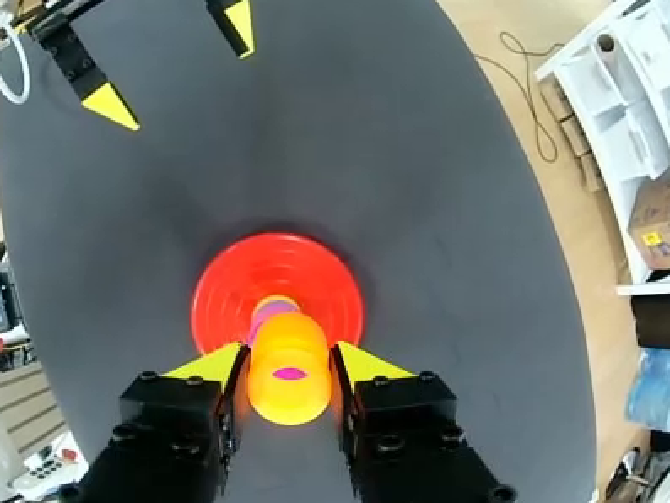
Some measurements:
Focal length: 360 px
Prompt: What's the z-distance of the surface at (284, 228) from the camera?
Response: 36.6 cm

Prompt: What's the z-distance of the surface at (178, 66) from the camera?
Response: 35.3 cm

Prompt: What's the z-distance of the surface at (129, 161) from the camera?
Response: 33.8 cm

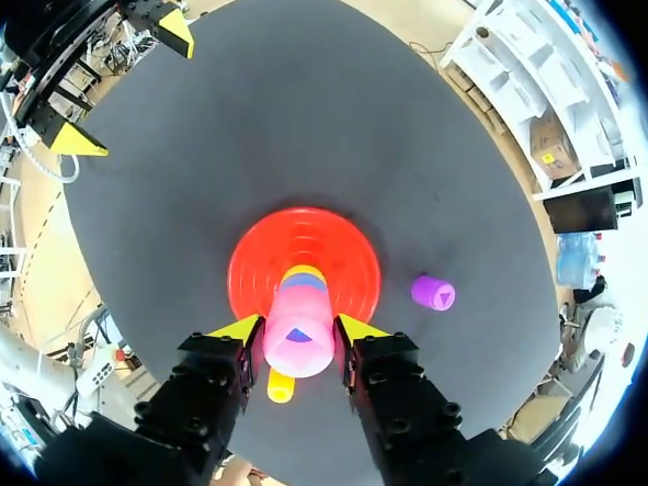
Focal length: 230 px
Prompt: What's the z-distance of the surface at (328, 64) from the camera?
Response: 26.3 cm

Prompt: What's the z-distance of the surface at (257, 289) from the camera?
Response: 23.5 cm

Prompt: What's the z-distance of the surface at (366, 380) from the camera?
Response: 7.0 cm

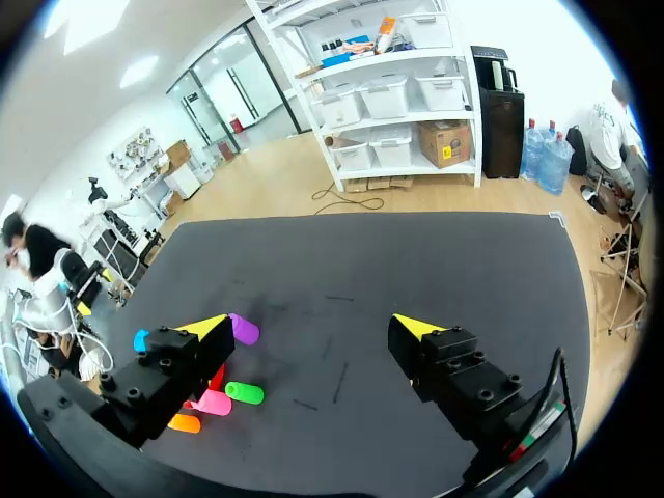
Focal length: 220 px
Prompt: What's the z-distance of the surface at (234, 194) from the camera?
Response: 262.4 cm

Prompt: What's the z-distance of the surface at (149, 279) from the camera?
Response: 59.6 cm

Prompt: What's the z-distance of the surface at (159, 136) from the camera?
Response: 290.2 cm

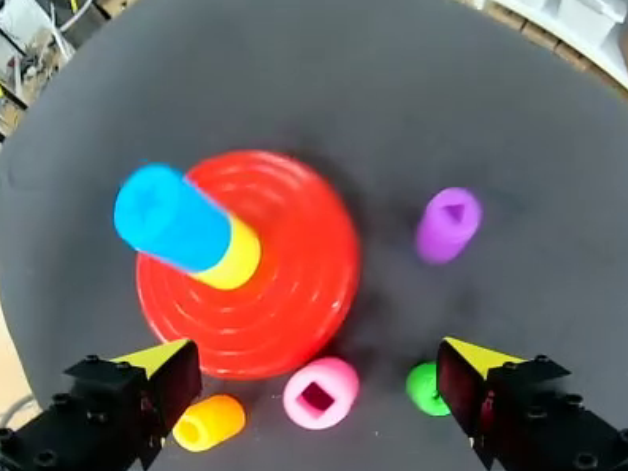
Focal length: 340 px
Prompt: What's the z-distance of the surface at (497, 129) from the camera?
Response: 24.5 cm

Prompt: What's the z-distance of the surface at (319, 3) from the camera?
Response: 32.7 cm

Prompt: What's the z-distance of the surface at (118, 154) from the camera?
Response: 30.9 cm

